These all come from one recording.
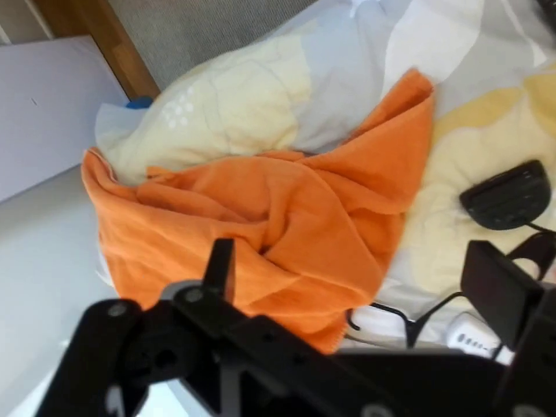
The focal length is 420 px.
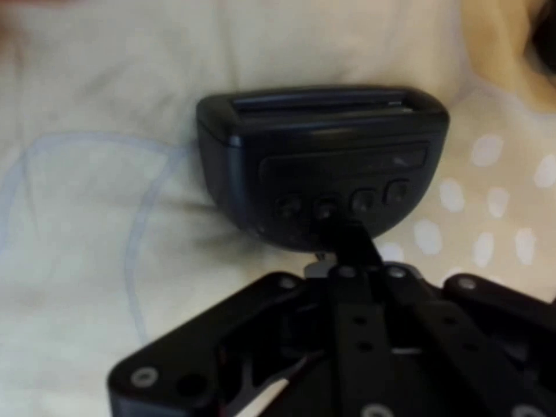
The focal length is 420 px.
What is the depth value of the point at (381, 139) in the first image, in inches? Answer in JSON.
{"answer_in": 21.0}
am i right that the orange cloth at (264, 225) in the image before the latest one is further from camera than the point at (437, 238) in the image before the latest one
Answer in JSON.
{"answer": false}
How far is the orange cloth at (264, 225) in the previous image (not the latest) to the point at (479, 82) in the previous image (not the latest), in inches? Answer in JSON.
{"answer_in": 11.9}
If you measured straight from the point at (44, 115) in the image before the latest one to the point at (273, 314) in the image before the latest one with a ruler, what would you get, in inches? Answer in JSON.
{"answer_in": 32.9}
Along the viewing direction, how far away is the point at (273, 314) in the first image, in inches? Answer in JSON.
{"answer_in": 23.3}
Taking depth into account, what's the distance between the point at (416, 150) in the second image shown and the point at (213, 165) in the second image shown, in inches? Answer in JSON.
{"answer_in": 2.9}
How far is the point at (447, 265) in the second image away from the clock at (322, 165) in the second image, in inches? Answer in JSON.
{"answer_in": 4.2}
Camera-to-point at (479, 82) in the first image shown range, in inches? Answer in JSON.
{"answer_in": 19.8}
